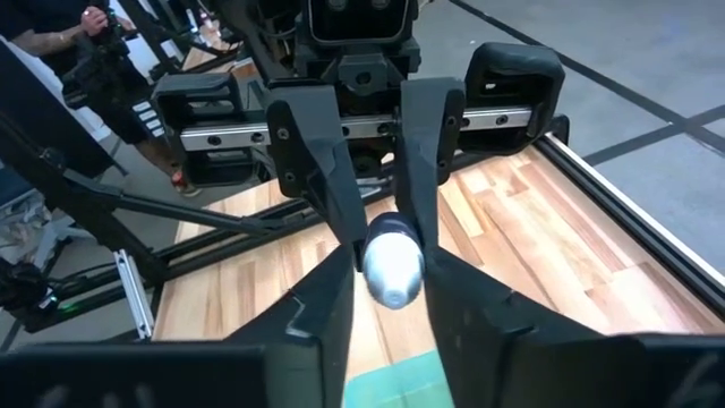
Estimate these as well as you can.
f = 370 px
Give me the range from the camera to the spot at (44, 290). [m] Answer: Approximately 0.702 m.
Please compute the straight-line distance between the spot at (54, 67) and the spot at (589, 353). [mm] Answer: Approximately 2035 mm.
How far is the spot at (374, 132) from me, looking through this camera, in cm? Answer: Approximately 18.0 cm.
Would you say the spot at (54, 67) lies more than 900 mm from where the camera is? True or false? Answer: True.
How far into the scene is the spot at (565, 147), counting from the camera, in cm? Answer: Approximately 61.2 cm.
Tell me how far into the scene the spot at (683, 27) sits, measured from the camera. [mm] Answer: Approximately 2214 mm.
